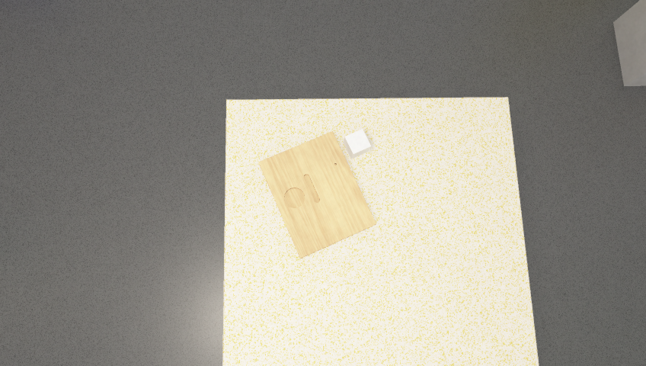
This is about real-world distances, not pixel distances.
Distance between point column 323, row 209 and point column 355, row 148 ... 5 inches
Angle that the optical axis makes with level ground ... 78 degrees
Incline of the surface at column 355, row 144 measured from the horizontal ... 0 degrees
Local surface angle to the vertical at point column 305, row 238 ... 90 degrees
